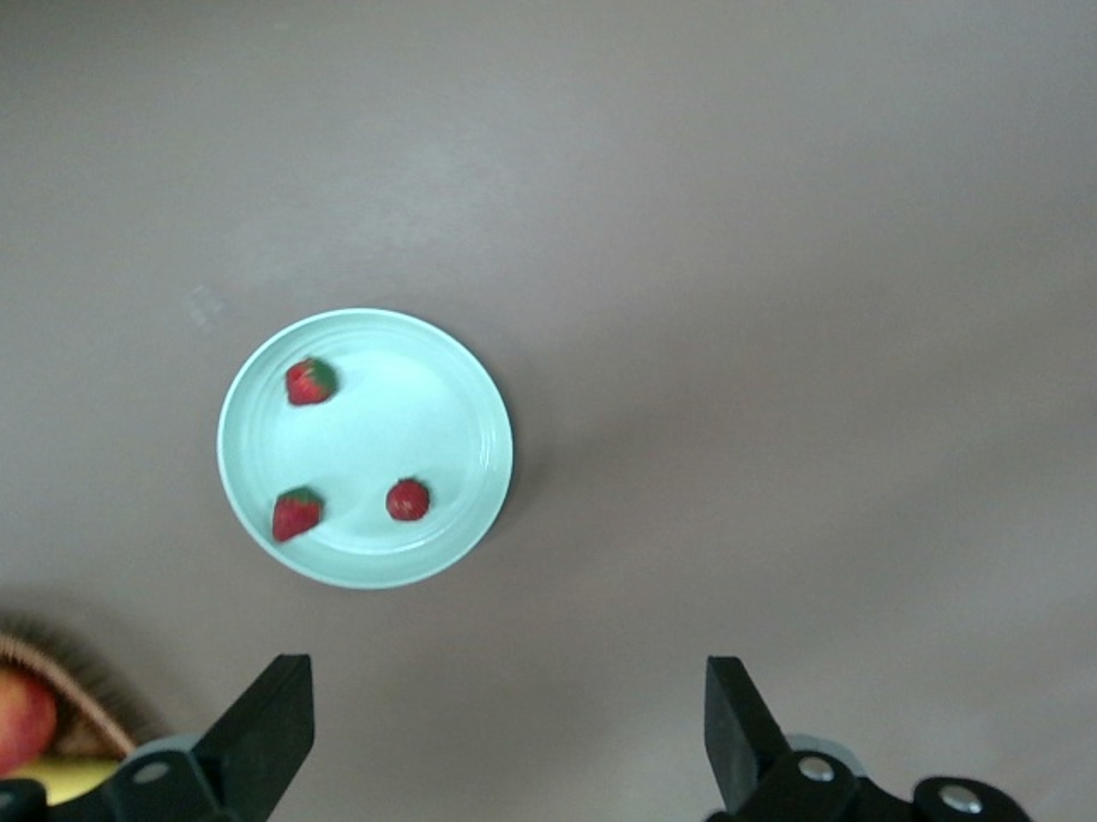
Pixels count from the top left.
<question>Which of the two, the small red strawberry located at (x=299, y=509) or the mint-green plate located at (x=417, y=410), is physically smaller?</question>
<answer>small red strawberry</answer>
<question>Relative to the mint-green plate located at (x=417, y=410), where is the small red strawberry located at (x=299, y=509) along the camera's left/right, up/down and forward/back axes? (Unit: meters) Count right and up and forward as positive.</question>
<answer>-0.079, -0.069, -0.015</answer>
